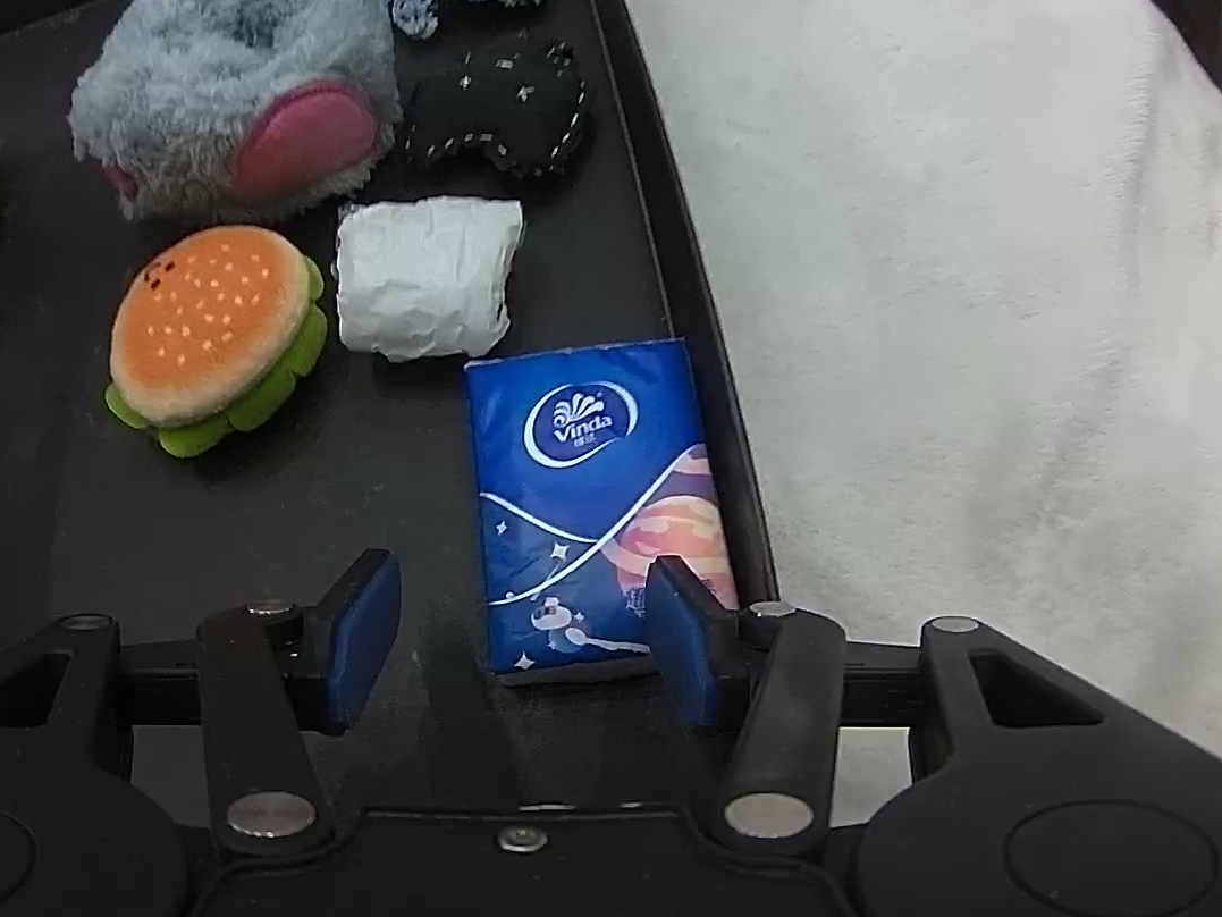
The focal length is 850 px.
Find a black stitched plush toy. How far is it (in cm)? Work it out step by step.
Position in the image: (513, 102)
Endpoints: (409, 100), (587, 111)
Size in pixels = √((587 - 409)² + (111 - 100)²) = 178 px
Actual size ≈ 5.1 cm
Depth = focal length · actual size / size in pixels = 850 · 5.1 / 178 = 24.4 cm
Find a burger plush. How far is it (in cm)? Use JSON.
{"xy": [217, 328], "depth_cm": 18.2}
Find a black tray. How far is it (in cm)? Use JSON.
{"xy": [34, 507], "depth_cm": 19.6}
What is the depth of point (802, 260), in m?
0.211
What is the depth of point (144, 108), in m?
0.185
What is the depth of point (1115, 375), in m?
0.183
